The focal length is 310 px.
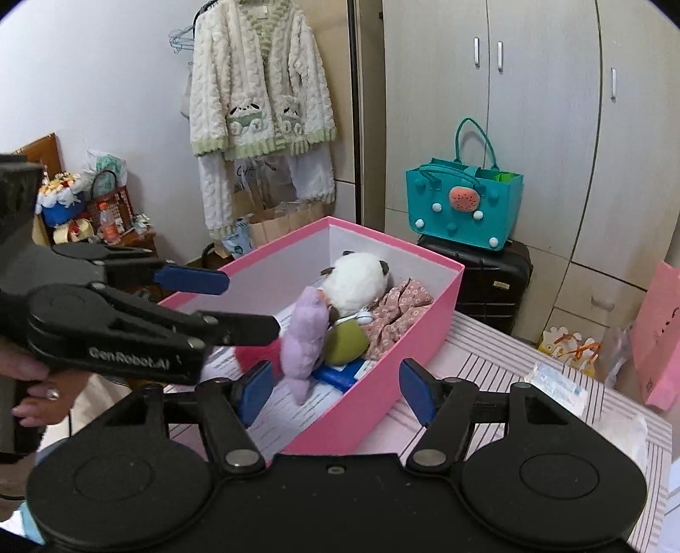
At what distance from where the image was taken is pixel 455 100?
2.601 feet

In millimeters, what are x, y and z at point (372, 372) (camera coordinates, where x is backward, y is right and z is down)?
(-221, 27, 55)

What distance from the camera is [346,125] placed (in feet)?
3.86

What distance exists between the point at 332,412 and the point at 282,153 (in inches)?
43.32

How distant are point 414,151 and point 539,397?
3.463ft

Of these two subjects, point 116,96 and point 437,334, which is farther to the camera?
point 116,96

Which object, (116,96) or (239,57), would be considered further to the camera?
(116,96)

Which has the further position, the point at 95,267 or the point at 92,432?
the point at 95,267

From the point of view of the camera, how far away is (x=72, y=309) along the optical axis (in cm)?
9.9

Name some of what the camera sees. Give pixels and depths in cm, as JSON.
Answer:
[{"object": "panda plush", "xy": [361, 281], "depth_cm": 36.6}, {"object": "purple plush", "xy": [304, 340], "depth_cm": 30.3}, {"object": "fluffy cardigan", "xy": [259, 85], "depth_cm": 88.9}, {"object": "dark suitcase", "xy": [489, 272], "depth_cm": 80.7}]

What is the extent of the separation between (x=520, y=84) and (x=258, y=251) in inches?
34.88

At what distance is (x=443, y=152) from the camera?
91.4 cm

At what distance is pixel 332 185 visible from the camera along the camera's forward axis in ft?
4.44

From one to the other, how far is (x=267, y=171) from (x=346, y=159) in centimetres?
45.9

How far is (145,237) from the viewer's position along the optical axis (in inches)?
42.81

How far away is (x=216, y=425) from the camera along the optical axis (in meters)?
0.07

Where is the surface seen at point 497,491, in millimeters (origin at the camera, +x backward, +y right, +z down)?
(-41, 28, 34)

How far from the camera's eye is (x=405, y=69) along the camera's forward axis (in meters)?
0.82
